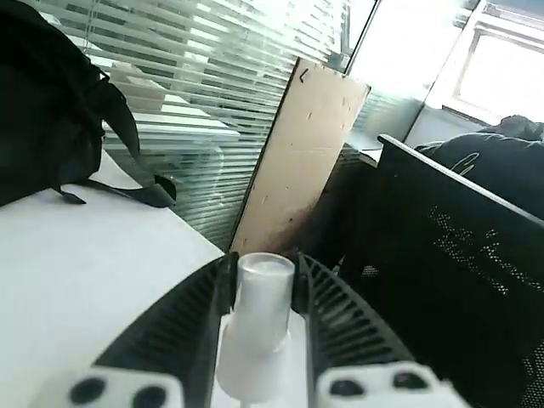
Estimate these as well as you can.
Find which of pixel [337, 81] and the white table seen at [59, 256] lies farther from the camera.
pixel [337, 81]
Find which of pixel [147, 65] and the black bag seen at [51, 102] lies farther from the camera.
pixel [147, 65]
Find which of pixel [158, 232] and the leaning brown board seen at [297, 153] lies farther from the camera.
the leaning brown board seen at [297, 153]
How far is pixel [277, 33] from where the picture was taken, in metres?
0.95 m
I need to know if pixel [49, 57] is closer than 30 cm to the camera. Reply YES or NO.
NO
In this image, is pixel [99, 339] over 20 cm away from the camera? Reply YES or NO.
YES
